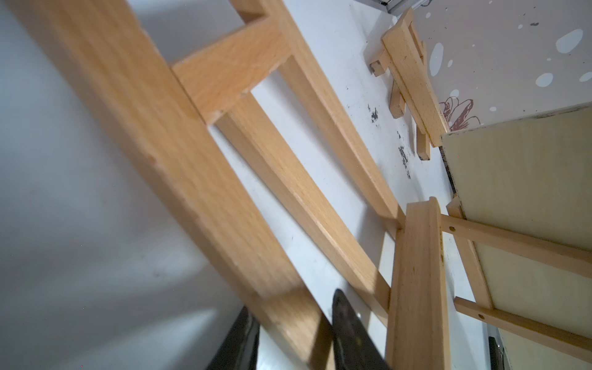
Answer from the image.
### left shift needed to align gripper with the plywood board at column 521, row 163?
No

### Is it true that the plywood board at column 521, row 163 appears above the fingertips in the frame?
Yes.

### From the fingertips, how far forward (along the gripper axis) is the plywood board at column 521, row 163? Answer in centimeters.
Approx. 12.8 cm.

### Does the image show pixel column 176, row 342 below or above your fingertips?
Below.

